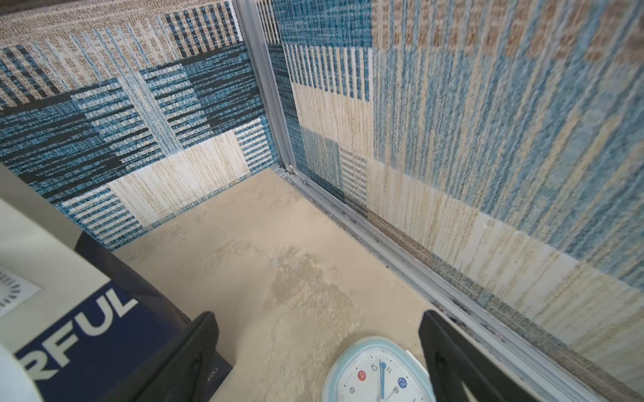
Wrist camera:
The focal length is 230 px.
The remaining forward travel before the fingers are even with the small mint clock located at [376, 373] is 0.07 meters.
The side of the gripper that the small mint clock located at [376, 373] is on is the right.
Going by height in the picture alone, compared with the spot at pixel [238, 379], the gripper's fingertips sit higher.
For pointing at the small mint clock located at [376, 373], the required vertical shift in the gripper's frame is down.
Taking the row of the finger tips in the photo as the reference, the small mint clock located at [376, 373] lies below it.
